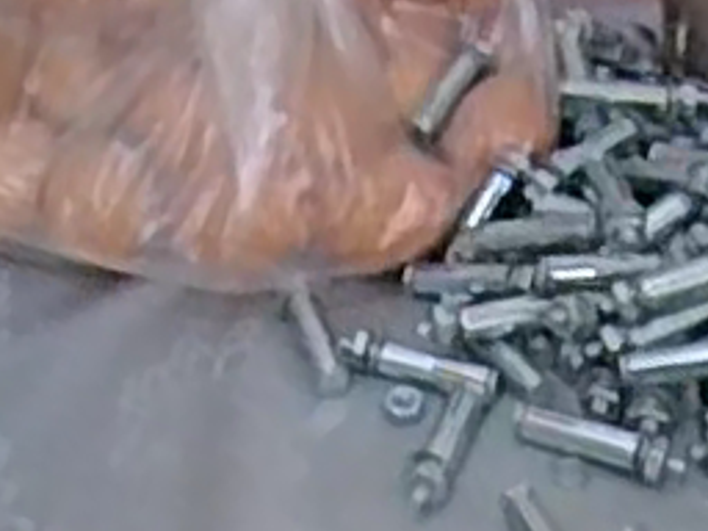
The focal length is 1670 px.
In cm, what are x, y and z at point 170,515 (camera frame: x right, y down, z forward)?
(-5.7, 7.8, 52.0)

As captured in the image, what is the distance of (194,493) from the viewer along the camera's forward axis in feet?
1.735

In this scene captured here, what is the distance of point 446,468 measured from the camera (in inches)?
20.76

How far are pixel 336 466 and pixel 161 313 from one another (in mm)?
98

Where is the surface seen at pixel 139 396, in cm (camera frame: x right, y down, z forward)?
(-7.3, 4.5, 56.6)

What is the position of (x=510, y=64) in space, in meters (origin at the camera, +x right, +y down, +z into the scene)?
(0.061, -0.078, 0.651)

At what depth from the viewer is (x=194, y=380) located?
1.883ft

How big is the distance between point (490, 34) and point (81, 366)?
0.210 metres

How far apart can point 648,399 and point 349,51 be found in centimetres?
16.4

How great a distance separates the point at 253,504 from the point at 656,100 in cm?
23.1

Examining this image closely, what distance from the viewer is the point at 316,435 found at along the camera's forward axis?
551 mm

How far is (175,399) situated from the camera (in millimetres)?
567

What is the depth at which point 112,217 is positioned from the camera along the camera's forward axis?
58.1cm

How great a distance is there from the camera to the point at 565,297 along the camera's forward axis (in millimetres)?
559

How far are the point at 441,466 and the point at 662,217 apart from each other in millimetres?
121

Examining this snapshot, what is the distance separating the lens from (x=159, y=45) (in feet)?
1.967

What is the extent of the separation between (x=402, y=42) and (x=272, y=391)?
0.163 meters

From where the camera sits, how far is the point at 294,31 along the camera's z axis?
0.573 m
